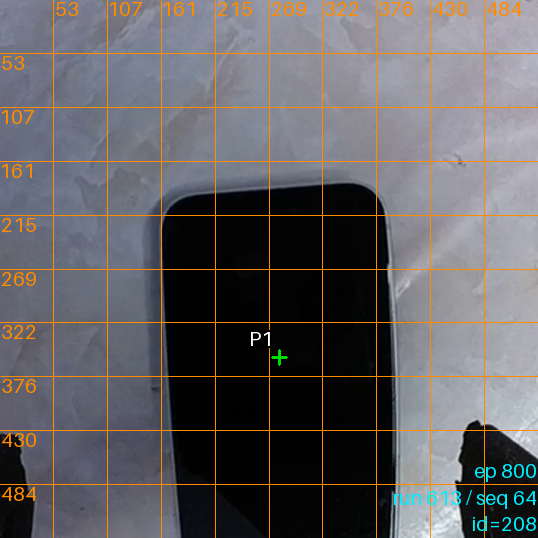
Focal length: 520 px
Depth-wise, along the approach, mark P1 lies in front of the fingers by 5 centimeters.
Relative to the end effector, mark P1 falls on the right.
